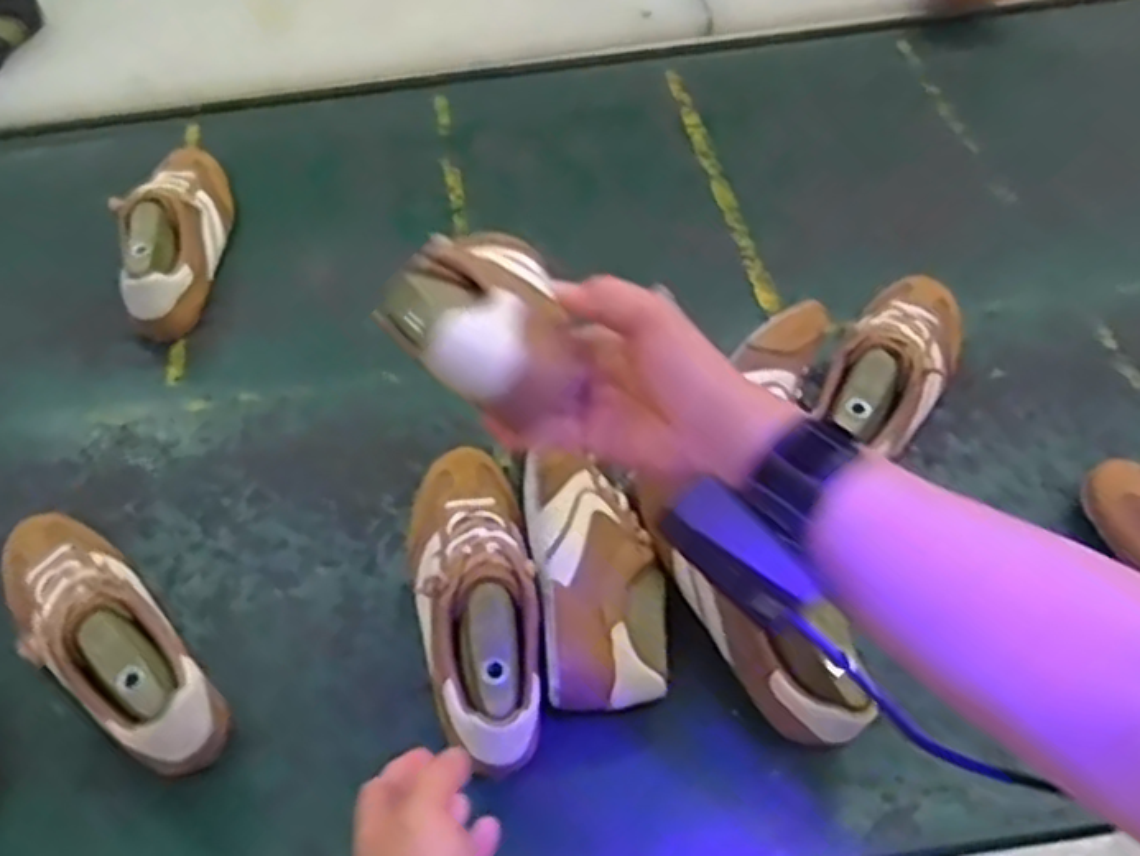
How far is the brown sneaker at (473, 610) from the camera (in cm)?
64.4
